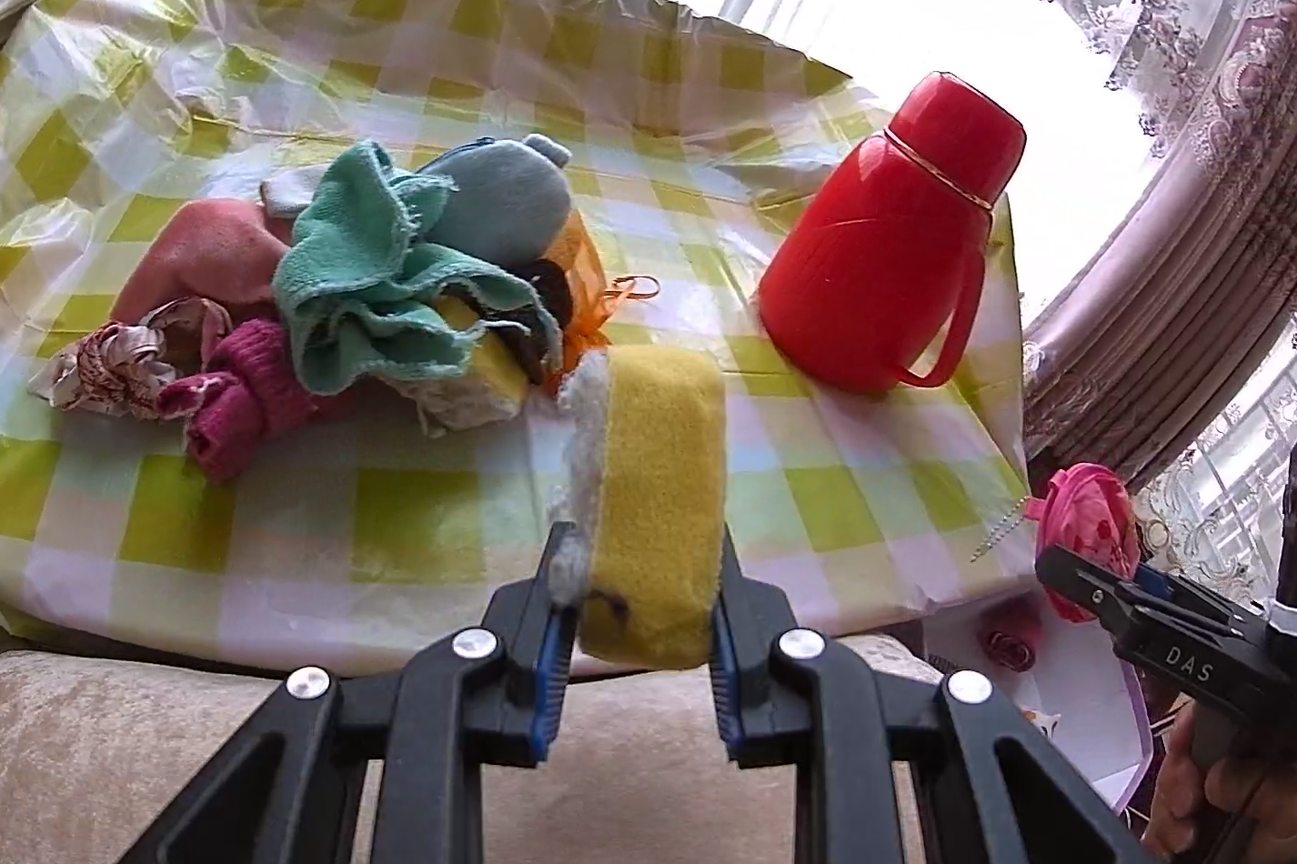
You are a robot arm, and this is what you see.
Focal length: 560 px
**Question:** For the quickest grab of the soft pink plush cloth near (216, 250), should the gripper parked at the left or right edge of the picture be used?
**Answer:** left

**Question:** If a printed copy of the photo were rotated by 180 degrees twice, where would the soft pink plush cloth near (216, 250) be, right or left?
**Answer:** left

